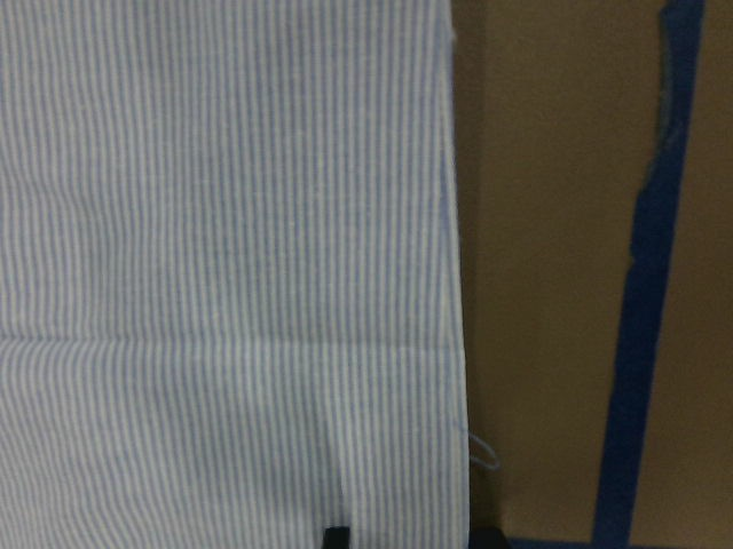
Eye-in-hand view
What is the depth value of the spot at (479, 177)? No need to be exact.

13 centimeters.

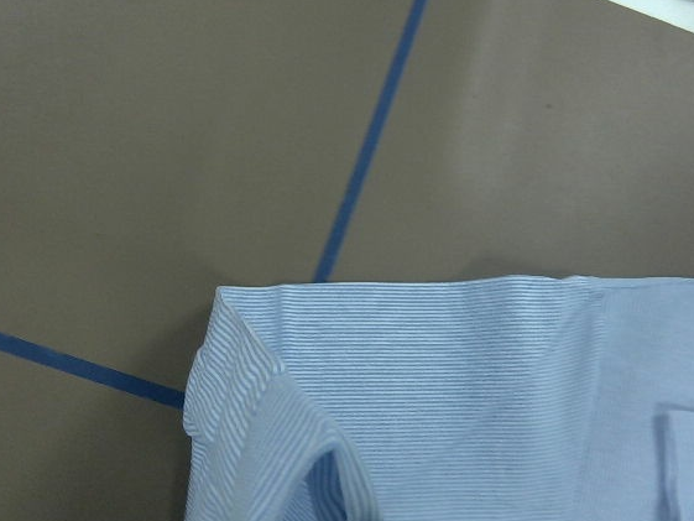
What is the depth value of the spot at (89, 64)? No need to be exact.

38 centimeters.

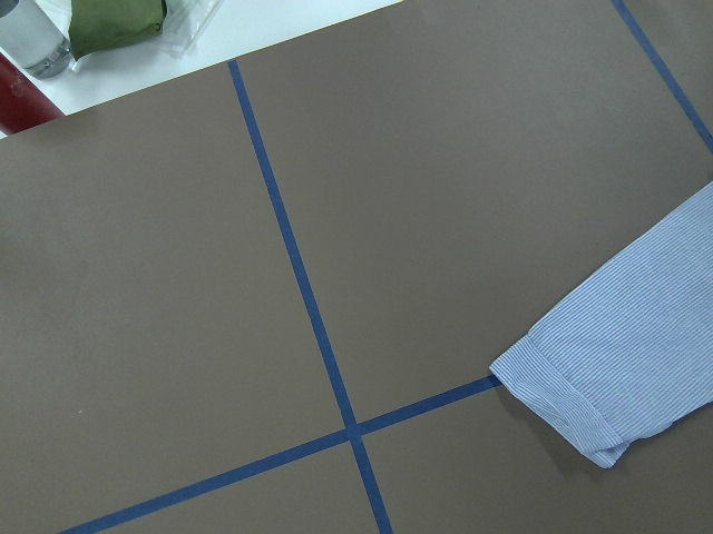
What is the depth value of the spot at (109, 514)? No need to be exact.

42 centimeters.

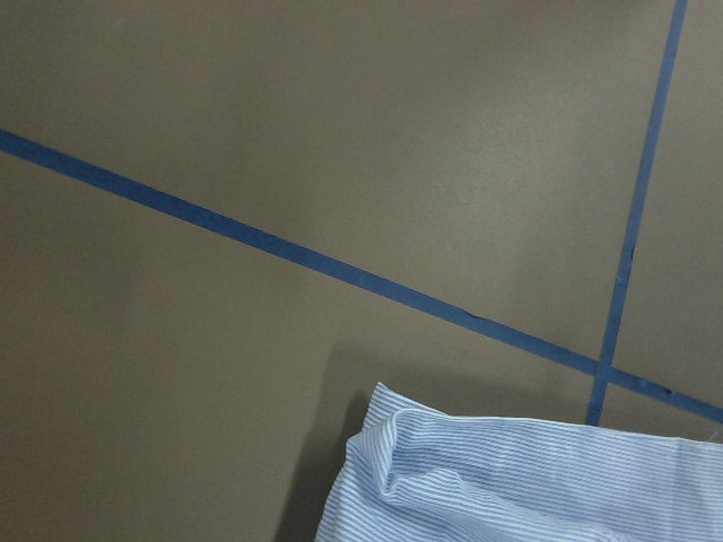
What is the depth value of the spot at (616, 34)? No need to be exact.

36 centimeters.

